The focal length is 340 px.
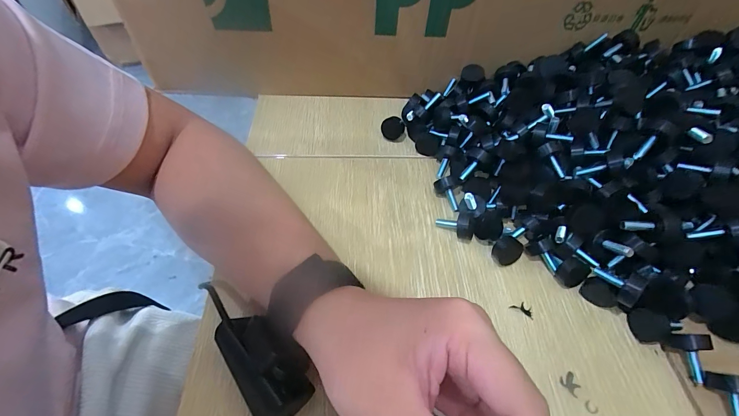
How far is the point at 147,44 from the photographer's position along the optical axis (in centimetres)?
38.0

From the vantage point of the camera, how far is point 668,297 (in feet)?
0.87

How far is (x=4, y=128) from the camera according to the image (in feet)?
0.61

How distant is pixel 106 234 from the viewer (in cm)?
115.5

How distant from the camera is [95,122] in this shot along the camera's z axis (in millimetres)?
218

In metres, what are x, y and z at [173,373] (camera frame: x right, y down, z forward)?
(-0.206, 0.175, 0.358)

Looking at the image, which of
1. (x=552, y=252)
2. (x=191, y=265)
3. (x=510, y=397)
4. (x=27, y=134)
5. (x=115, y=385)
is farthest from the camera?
(x=191, y=265)

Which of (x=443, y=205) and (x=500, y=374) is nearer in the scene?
(x=500, y=374)

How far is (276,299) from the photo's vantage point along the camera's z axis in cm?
19.9

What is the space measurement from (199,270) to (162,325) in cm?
75.6

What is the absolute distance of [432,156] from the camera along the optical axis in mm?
368

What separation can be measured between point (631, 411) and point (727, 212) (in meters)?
0.17

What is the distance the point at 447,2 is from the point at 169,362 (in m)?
0.49

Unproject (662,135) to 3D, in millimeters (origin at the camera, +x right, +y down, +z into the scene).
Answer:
(246, -61, 285)

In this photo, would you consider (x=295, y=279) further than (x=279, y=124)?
No

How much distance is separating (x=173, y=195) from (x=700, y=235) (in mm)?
419

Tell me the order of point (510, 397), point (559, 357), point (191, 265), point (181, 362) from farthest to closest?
point (191, 265), point (181, 362), point (559, 357), point (510, 397)

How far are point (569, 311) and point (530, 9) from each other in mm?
293

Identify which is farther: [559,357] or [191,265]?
[191,265]

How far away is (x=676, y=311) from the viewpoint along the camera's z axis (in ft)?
0.86

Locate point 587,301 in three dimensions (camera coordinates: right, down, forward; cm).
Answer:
(18.2, 7.8, 28.4)

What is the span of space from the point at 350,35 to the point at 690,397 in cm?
42.7

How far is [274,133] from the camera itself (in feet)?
1.27
